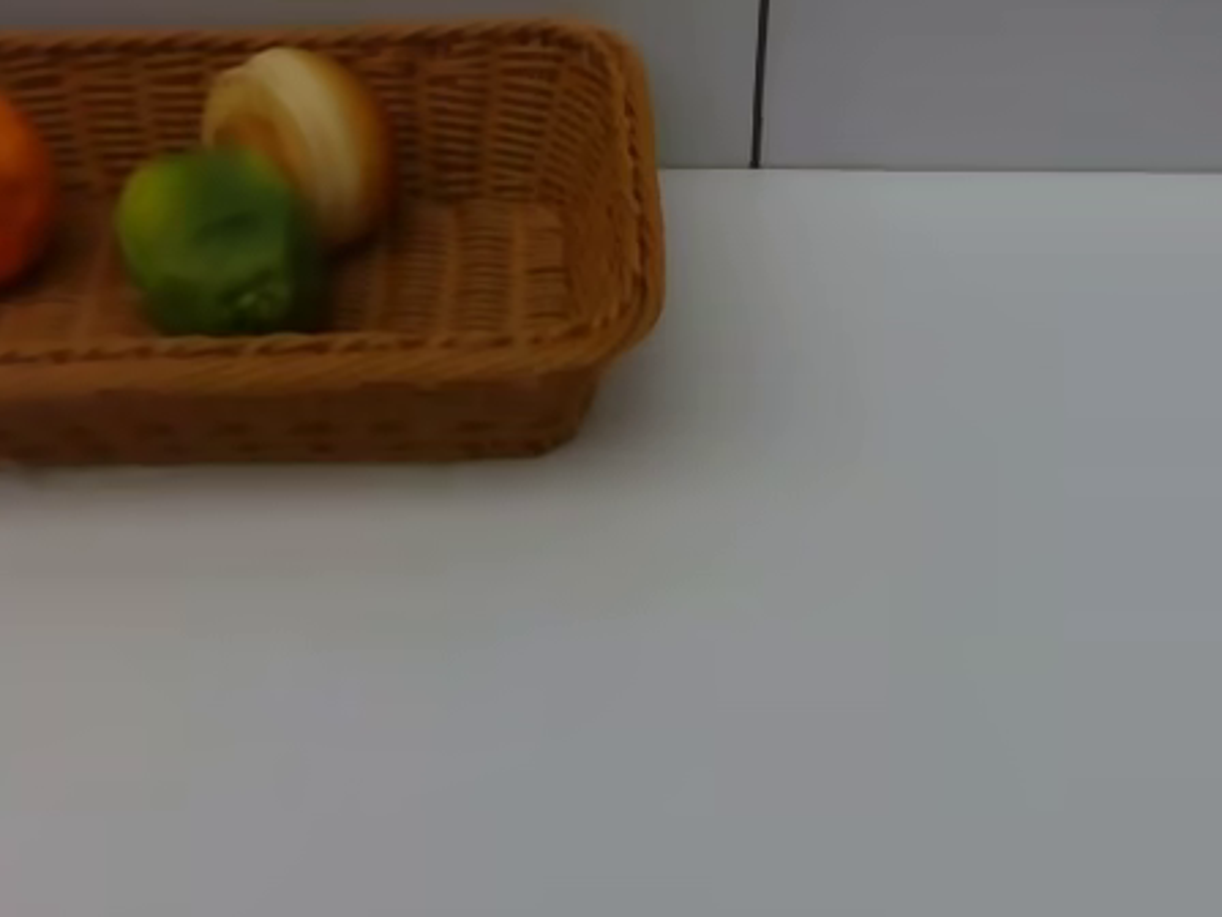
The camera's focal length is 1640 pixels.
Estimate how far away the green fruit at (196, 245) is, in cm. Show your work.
Real size ≈ 6.0 cm
Endpoints: (121, 253), (313, 234)
Apparent size = √((313 - 121)² + (253 - 234)²) = 193 px
Depth = focal length · real size / apparent size = 1640 · 6.0 / 193 = 51.0 cm
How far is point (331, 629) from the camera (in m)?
0.50
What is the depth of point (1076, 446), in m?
0.57
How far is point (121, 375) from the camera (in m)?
0.48
